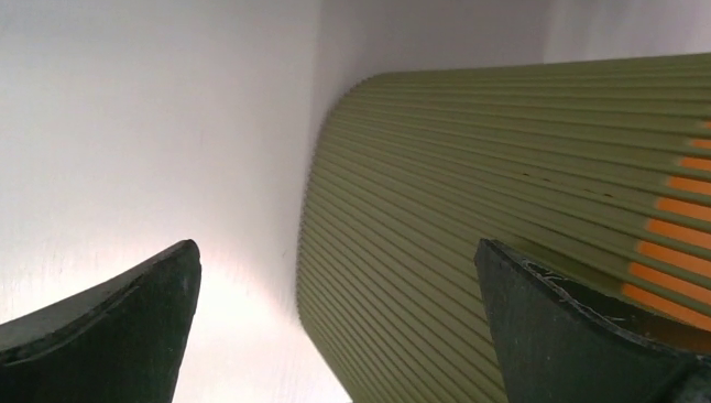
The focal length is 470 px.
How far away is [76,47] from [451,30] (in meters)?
0.22

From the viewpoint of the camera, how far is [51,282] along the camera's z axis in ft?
0.77

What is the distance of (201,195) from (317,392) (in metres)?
0.17

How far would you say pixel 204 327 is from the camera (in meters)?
0.28

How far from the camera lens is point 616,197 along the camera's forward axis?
0.457 feet

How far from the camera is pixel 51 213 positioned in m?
0.23

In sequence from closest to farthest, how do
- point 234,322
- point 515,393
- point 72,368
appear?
point 72,368
point 515,393
point 234,322

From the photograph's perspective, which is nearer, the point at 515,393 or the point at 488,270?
the point at 515,393

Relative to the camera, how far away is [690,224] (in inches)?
4.81

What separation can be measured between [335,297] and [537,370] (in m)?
0.15

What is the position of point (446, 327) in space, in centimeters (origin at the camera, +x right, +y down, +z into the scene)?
(3.4, 4.7, 17.8)

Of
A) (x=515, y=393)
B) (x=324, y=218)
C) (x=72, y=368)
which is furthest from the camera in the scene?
(x=324, y=218)

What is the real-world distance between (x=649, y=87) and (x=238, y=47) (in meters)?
0.19

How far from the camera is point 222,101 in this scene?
254mm

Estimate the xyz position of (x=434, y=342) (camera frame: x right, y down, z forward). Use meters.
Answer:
(0.030, 0.054, 0.181)

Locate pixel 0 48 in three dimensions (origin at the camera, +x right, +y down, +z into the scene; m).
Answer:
(-0.156, -0.067, 0.200)

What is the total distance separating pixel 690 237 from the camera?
12.3 centimetres

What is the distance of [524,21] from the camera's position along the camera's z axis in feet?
1.14

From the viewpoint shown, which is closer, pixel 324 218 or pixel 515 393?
pixel 515 393

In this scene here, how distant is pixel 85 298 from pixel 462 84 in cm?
18.2

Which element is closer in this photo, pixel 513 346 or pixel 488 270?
pixel 513 346

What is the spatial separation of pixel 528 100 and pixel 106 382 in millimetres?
164

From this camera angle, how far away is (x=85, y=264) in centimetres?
24.1
